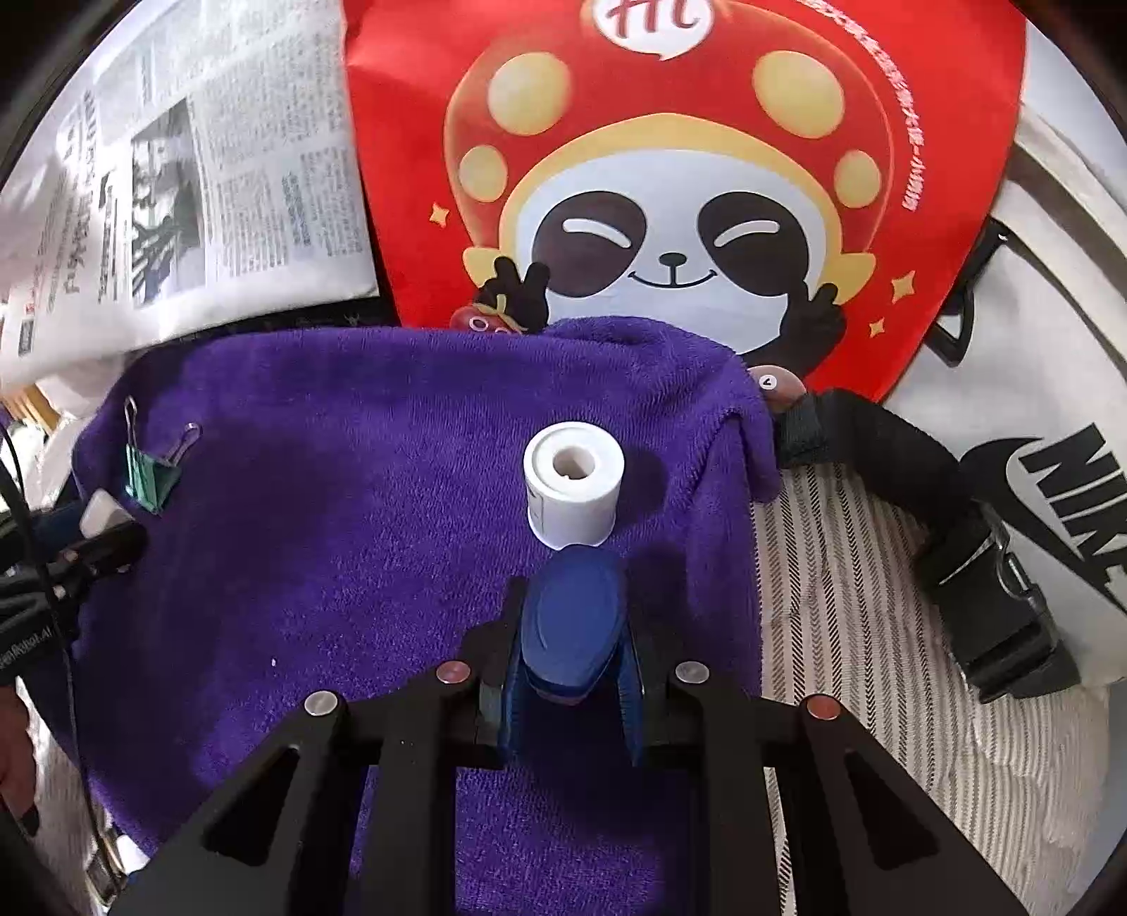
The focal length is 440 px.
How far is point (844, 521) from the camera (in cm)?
15.4
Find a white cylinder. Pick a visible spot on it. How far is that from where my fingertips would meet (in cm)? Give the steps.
Where the fingertips would meet: at (576, 598), depth ≈ 12.9 cm
White cylinder: at (573, 493), depth ≈ 11.8 cm
Forward = object depth - fingertip depth = 11.8 - 12.9 = -1.1 cm
Right of the fingertips ≈ -0.1 cm
Down from the fingertips ≈ -3.2 cm
Straight-line distance = √(forward² + right² + down²) = √((-1.1)² + (-0.1)² + (-3.2)²) = 3.4 cm
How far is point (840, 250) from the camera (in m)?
0.111
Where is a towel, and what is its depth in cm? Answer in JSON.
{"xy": [351, 529], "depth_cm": 14.1}
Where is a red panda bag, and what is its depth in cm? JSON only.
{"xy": [670, 176], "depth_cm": 10.5}
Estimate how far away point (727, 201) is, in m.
0.108
